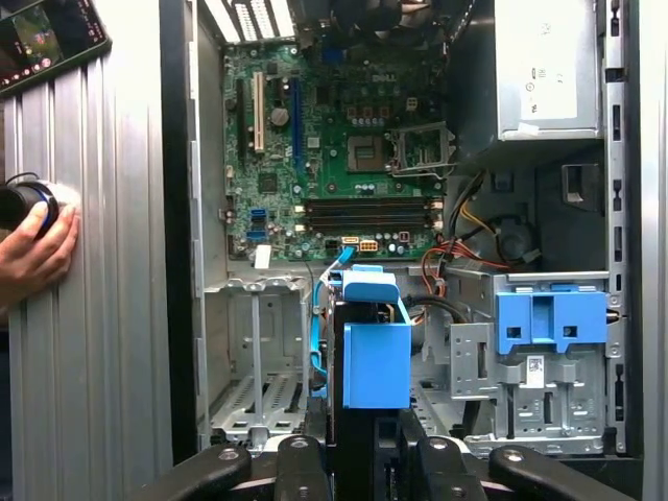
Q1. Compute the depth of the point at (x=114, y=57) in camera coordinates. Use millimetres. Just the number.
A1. 484

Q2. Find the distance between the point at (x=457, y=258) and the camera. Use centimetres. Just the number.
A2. 43.5

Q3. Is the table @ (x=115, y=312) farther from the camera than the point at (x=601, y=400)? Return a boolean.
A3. true

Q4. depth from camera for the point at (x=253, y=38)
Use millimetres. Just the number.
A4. 444

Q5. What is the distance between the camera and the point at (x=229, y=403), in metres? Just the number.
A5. 0.384

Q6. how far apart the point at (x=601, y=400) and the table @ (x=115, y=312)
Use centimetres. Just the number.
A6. 50.3

